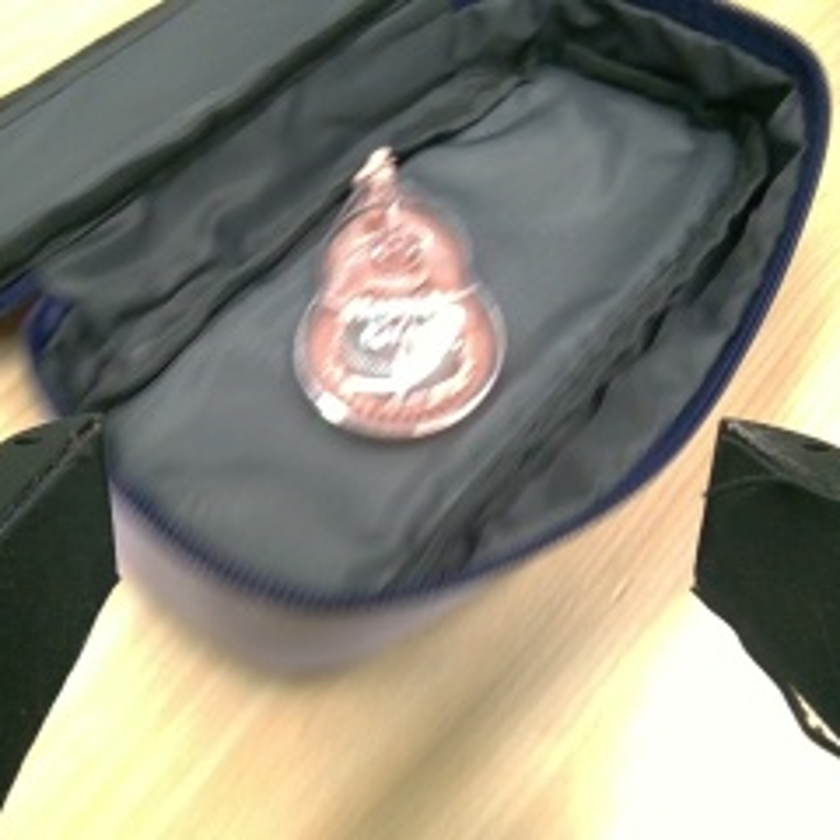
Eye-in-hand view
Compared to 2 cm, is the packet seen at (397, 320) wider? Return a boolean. True
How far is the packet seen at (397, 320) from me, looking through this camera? About 20.9 cm
